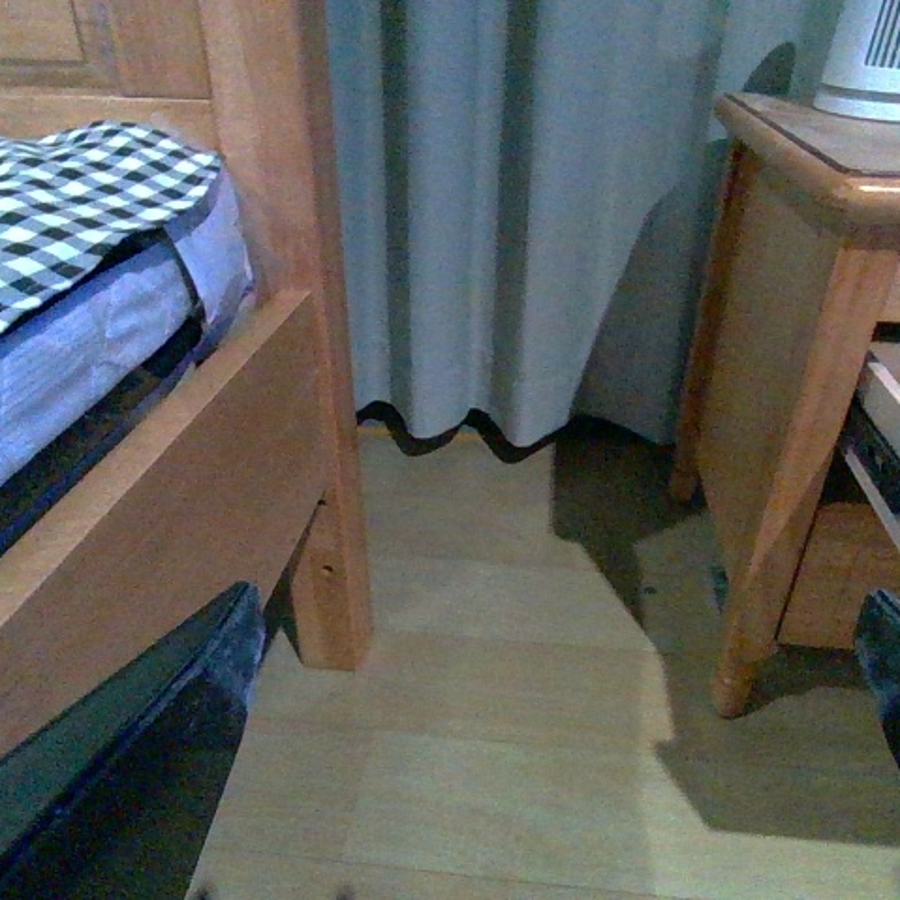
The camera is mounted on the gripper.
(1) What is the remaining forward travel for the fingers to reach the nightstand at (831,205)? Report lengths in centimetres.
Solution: Still 37 centimetres.
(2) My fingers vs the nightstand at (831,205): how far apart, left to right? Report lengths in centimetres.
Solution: I'd say 19 centimetres right.
